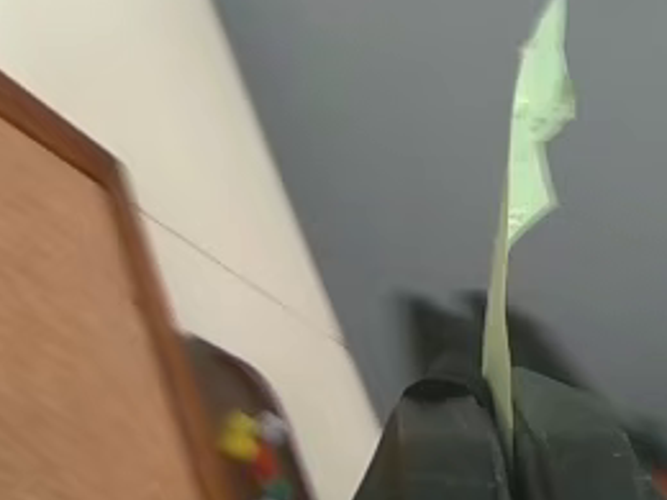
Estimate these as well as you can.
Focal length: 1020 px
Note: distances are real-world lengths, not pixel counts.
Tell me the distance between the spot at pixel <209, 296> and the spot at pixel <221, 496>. Roughly 14.7cm in a straight line.
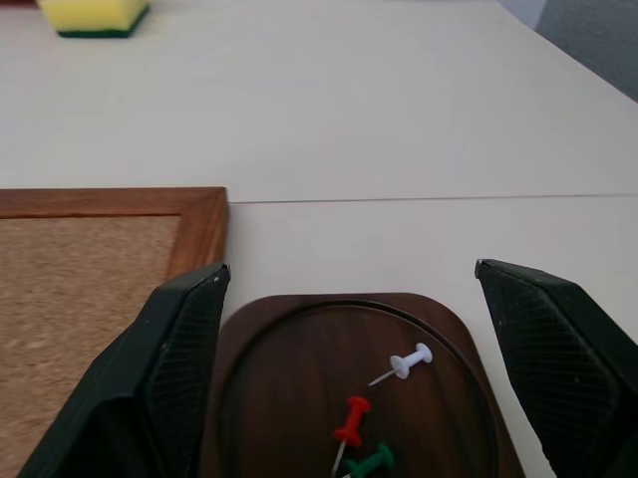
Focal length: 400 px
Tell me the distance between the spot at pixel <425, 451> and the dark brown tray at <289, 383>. Roughly 4.6cm in a straight line.
